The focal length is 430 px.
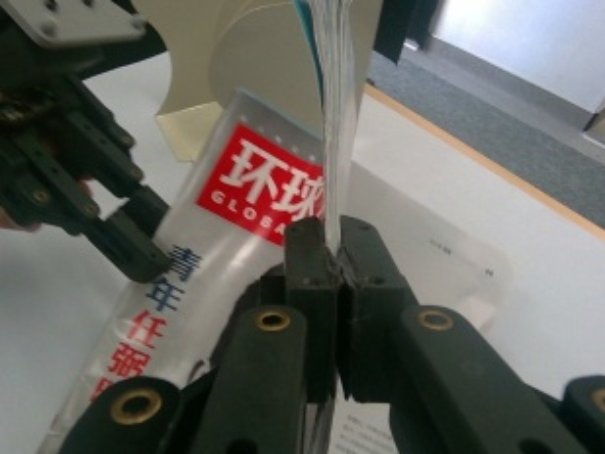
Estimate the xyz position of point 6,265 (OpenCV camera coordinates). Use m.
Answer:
(-0.236, 0.030, 0.329)

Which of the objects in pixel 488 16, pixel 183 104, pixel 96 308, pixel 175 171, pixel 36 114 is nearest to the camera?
pixel 36 114

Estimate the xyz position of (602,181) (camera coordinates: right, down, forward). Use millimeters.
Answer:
(987, -152, 1426)

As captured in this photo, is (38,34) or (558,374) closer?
(38,34)

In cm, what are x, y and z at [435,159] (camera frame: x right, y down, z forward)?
(13.7, -7.0, 44.5)

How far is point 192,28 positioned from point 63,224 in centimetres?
28.4

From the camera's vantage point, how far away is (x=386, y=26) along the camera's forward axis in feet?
4.58

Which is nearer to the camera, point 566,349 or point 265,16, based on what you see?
point 265,16

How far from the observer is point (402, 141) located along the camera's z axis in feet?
1.51

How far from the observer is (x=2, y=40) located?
15.9cm

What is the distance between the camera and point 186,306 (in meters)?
0.22

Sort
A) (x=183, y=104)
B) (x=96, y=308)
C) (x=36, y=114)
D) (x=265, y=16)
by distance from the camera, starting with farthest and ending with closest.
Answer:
1. (x=183, y=104)
2. (x=96, y=308)
3. (x=265, y=16)
4. (x=36, y=114)

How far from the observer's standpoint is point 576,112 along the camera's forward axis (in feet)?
5.17

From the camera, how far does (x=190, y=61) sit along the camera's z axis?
1.425 ft

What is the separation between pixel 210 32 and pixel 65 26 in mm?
279

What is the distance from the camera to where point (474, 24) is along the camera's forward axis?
1702 mm

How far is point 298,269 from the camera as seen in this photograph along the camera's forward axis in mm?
87

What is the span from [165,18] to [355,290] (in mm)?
396

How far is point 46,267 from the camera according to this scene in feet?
1.08

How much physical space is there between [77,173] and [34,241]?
157 millimetres

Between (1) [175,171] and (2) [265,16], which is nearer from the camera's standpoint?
(2) [265,16]

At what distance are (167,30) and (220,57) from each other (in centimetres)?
16.3

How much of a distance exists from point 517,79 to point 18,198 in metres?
1.85
